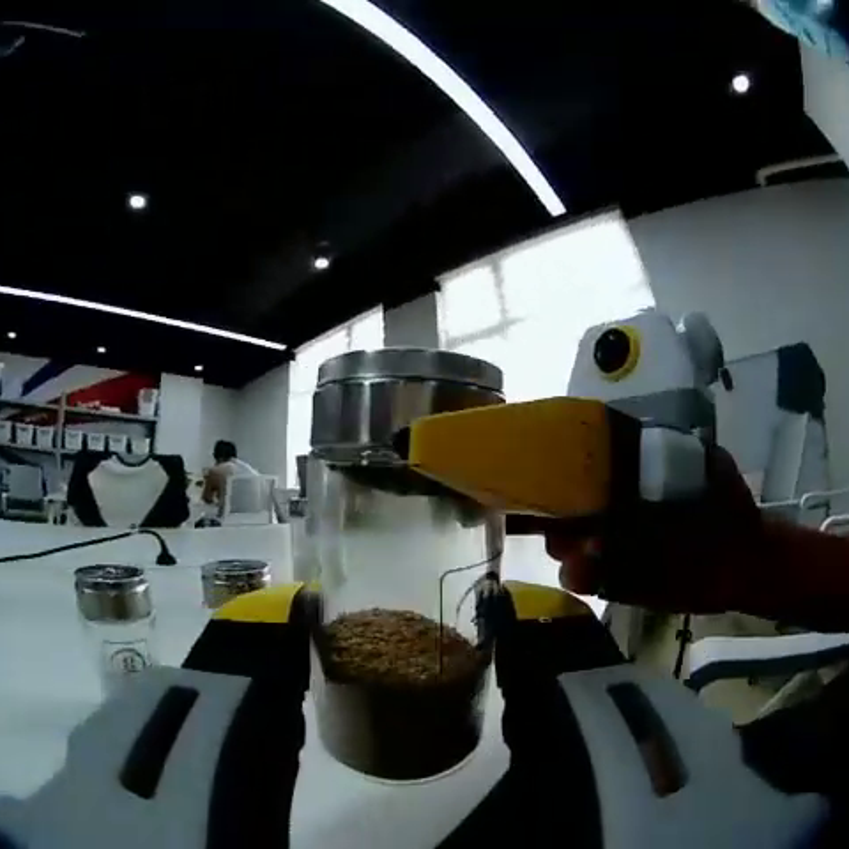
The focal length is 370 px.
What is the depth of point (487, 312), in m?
2.813
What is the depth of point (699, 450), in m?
0.090
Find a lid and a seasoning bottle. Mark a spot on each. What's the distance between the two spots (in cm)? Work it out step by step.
Lid: at (411, 363), depth ≈ 8.7 cm
Seasoning bottle: at (115, 605), depth ≈ 11.9 cm
Difference across the image ≈ 17.0 cm
Depth difference = 11.9 - 8.7 = 3.2 cm
Straight-line distance = √(difference across the image² + depth difference²) = √(17.0² + 3.2²) = 17.3 cm
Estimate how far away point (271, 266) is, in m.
3.174
